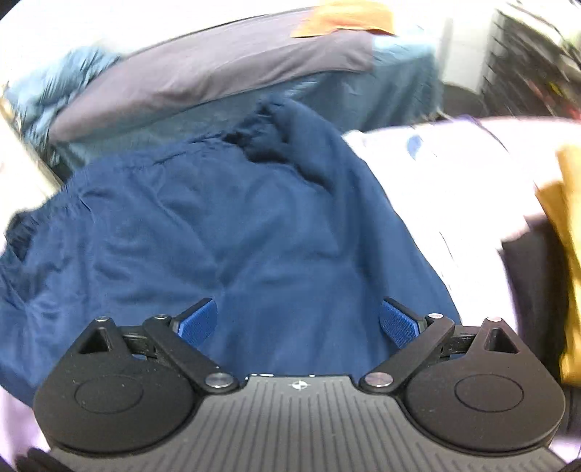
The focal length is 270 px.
Operator: Tell me the distance between the spot at (428, 341) and the spot at (391, 234).
Options: 1268 mm | 588 mm | 273 mm | 126 mm
Robot: 126 mm
Operator: What's the camera depth reading for the spot at (88, 277)?
Options: 213 mm | 119 mm
Robot: 213 mm
Operator: Along the viewing direction, how far away is the spot at (316, 228)?
Options: 213 mm | 127 mm
Robot: 213 mm
Operator: The spot at (386, 266) and the spot at (428, 341): which is further from the camera?
Options: the spot at (428, 341) | the spot at (386, 266)
Robot: the spot at (386, 266)
Operator: In this photo, does the spot at (253, 234) lie less than 430 mm from the point the shot was taken from?
Options: Yes | No
Robot: Yes
Operator: Identify the one closer to the camera: the spot at (391, 234) or the spot at (140, 78).
Options: the spot at (140, 78) | the spot at (391, 234)
Robot: the spot at (391, 234)
Operator: Please compute the straight-line distance between the spot at (316, 228) and the spot at (386, 266).
Options: 103 mm | 24 mm | 64 mm | 39 mm
Robot: 64 mm
Operator: Between the spot at (140, 78) and the spot at (253, 234), how far is it?
Options: 253 mm | 824 mm | 456 mm | 1488 mm
Robot: 824 mm
